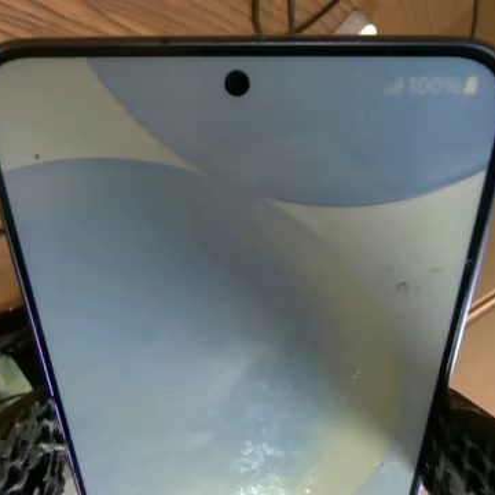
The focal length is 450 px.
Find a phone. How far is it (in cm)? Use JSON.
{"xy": [246, 180], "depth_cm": 6.6}
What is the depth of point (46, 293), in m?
0.077
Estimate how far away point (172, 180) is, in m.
0.067
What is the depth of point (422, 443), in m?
0.087
